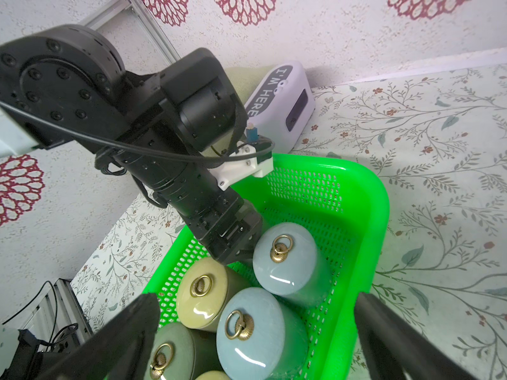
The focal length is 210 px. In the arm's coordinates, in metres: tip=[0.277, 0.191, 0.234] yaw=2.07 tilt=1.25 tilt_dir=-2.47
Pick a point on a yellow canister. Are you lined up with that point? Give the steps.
Yellow canister: pixel (209, 285)
Where the gripper would land if lowered straight down: (328, 349)
Gap right in the picture ≈ -0.129 m
Gap up in the picture ≈ 0.065 m
Picture right, in the arm's axes = (cos(yaw), sin(yaw)) = (cos(2.07), sin(2.07)) = (-0.479, 0.878)
Picture up, in the arm's axes = (-sin(yaw), cos(yaw)) = (-0.878, -0.479)
Move = gap right × picture right + gap up × picture up = -0.129 × (-0.479, 0.878) + 0.065 × (-0.878, -0.479) = (0.005, -0.144) m
New position = tip + move = (0.277, 0.191) + (0.005, -0.144) = (0.282, 0.047) m
Length of the move = √(0.005² + (-0.144)²) = 0.144 m
Lined up (within 0.02 m)? 0.144 ≥ 0.02, so no
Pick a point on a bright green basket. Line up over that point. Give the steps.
Bright green basket: pixel (327, 194)
Where the gripper would land if lowered straight down: (328, 349)
Gap right in the picture ≈ 0.028 m
Gap up in the picture ≈ 0.182 m
Picture right, in the arm's axes = (cos(yaw), sin(yaw)) = (cos(2.07), sin(2.07)) = (-0.479, 0.878)
Picture up, in the arm's axes = (-sin(yaw), cos(yaw)) = (-0.878, -0.479)
Move = gap right × picture right + gap up × picture up = 0.028 × (-0.479, 0.878) + 0.182 × (-0.878, -0.479) = (-0.173, -0.063) m
New position = tip + move = (0.277, 0.191) + (-0.173, -0.063) = (0.104, 0.128) m
Length of the move = √((-0.173)² + (-0.063)²) = 0.184 m
Lined up before the move (within 0.02 m)? 0.184 ≥ 0.02, so no
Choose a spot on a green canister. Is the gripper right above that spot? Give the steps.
Green canister: pixel (183, 357)
Where the gripper would land if lowered straight down: (328, 349)
Gap right in the picture ≈ -0.158 m
Gap up in the picture ≈ 0.001 m
Picture right, in the arm's axes = (cos(yaw), sin(yaw)) = (cos(2.07), sin(2.07)) = (-0.479, 0.878)
Picture up, in the arm's axes = (-sin(yaw), cos(yaw)) = (-0.878, -0.479)
Move = gap right × picture right + gap up × picture up = -0.158 × (-0.479, 0.878) + 0.001 × (-0.878, -0.479) = (0.075, -0.139) m
New position = tip + move = (0.277, 0.191) + (0.075, -0.139) = (0.352, 0.052) m
Length of the move = √(0.075² + (-0.139)²) = 0.158 m
Lined up (within 0.02 m)? 0.158 ≥ 0.02, so no
